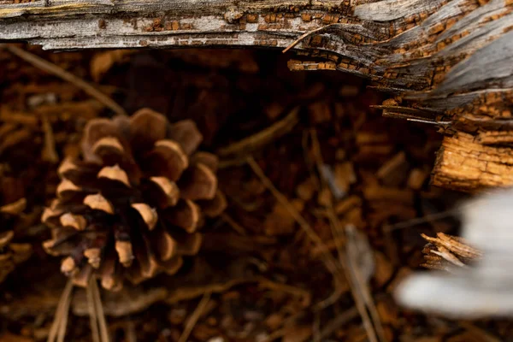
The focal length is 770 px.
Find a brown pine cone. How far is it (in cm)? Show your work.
Location: (132, 199)
Opposite edges: (67, 274), (196, 127)
Apparent size = √((196 - 67)² + (274 - 127)²) = 196 px
True size ≈ 6.5 cm
Depth = focal length × true size / apparent size = 770 × 6.5 / 196 = 25.5 cm
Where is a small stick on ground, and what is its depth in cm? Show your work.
Location: (66, 77)
Opposite edges: (6, 44), (126, 112)
Apparent size = √((126 - 6)² + (112 - 44)²) = 138 px
True size ≈ 5.2 cm
Depth = focal length × true size / apparent size = 770 × 5.2 / 138 = 29.0 cm
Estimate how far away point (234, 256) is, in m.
0.297
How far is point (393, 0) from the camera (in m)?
0.214
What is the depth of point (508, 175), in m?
0.206
